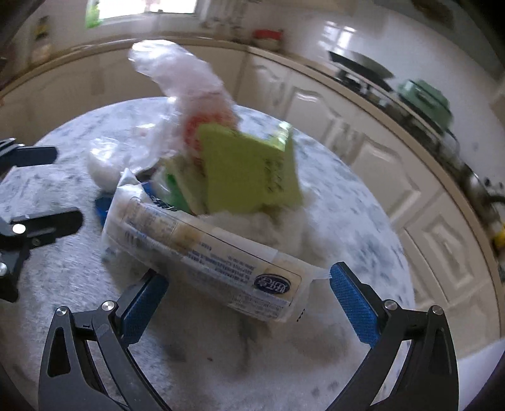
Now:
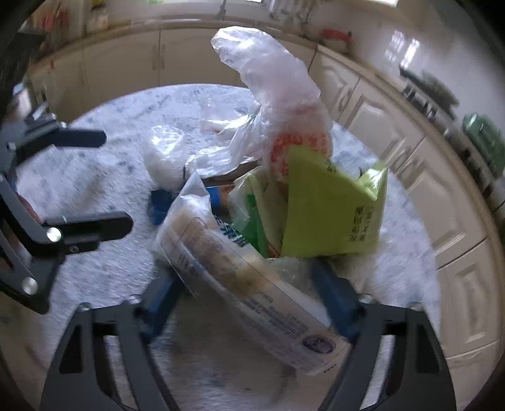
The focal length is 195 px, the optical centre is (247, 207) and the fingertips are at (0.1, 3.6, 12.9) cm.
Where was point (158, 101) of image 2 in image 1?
[98, 121]
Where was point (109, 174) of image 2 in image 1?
[61, 188]
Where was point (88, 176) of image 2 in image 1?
[44, 193]
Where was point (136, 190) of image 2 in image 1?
[84, 195]
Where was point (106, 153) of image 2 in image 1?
[57, 171]
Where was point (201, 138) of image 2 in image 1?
[134, 145]
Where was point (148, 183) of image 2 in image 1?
[93, 188]
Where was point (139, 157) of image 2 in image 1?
[85, 169]
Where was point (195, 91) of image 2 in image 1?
[129, 107]
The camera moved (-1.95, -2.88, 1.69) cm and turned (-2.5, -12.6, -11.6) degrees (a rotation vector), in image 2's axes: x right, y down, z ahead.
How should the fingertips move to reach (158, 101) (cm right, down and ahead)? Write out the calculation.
Same point in image 1: (98, 121)
Lens distortion: too large to triangulate
Depth ≈ 21.5 cm
Right of the camera ≈ -12.0 cm
Down from the camera ≈ -14.2 cm
Offset = (right, down, depth) - fingertips = (-12.0, -14.2, 21.5) - (0.1, 3.6, 12.9) = (-12.1, -17.8, 8.6) cm
Between the fingers? no
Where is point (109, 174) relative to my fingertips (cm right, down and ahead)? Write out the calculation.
Same point in image 1: (61, 188)
Lens distortion: too large to triangulate
Depth ≈ 14.1 cm
Right of the camera ≈ -12.4 cm
Down from the camera ≈ -2.9 cm
Offset = (right, down, depth) - fingertips = (-12.4, -2.9, 14.1) - (0.1, 3.6, 12.9) = (-12.5, -6.5, 1.2) cm
Between the fingers? no
